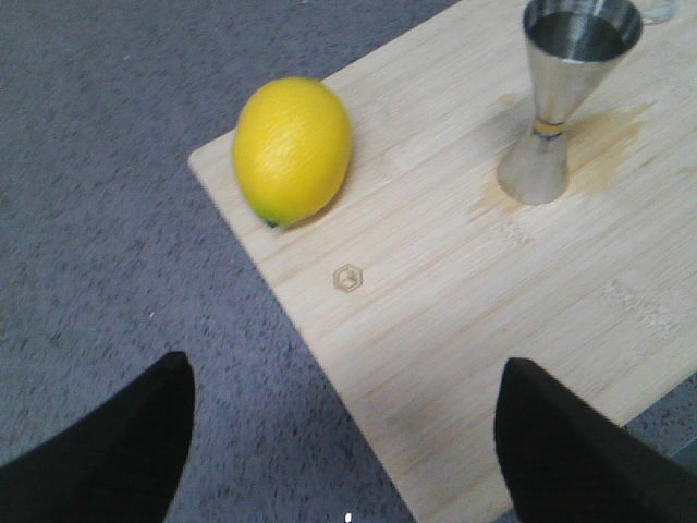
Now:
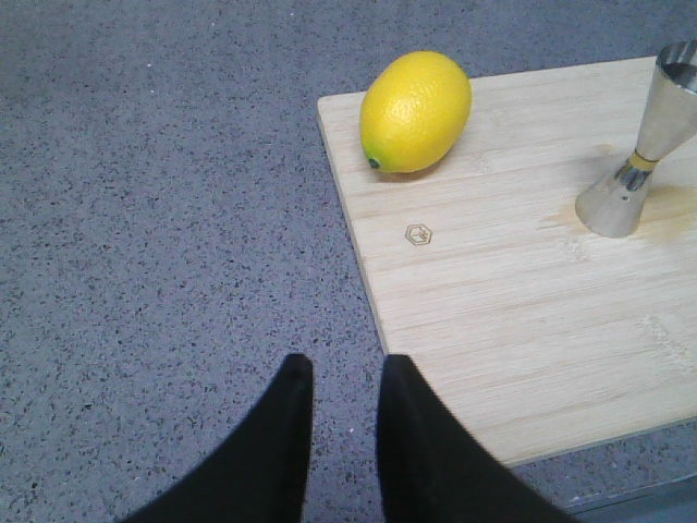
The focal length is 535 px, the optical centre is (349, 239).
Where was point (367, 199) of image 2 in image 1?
[282, 257]
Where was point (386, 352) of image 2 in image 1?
[357, 424]
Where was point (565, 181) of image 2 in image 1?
[479, 154]
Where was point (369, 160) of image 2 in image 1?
[265, 220]
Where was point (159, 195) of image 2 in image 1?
[60, 330]
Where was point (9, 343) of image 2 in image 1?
out of view
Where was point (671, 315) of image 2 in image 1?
[630, 270]
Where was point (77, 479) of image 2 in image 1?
out of view
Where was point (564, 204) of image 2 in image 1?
[486, 182]
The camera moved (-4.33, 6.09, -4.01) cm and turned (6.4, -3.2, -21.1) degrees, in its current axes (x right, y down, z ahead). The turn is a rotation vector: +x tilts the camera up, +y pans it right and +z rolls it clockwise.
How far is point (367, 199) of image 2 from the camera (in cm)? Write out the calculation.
Same point in image 1: (282, 257)
Lens distortion: small
Corrected for the turn = (282, 257) rotated by (-6.4, 3.2, 21.1) degrees = (298, 296)
Shift in y = 296 − 199 = 97 px
Pixels from centre = 296 − 239 = 57 px
Depth = (focal length × move down − pixels from centre × move ahead) / shift = (535 × 6.09 − 57 × (-4.01)) / 97 = (3258.15 − (-228.57)) / 97 = 3486.72 / 97 = 35.9 cm
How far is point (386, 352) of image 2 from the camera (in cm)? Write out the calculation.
Same point in image 1: (357, 424)
Lens distortion: small
Corrected for the turn = (357, 424) rotated by (-6.4, 3.2, 21.1) degrees = (306, 488)
Shift in y = 488 − 352 = 136 px
Pixels from centre = 488 − 239 = 249 px
Depth = (focal length × move down − pixels from centre × move ahead) / shift = (535 × 6.09 − 249 × (-4.01)) / 136 = (3258.15 − (-998.49)) / 136 = 4256.64 / 136 = 31.3 cm
